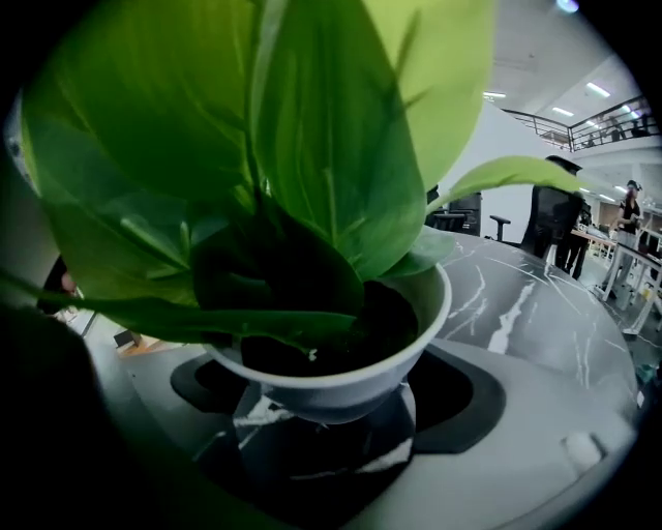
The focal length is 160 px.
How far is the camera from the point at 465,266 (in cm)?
27.3
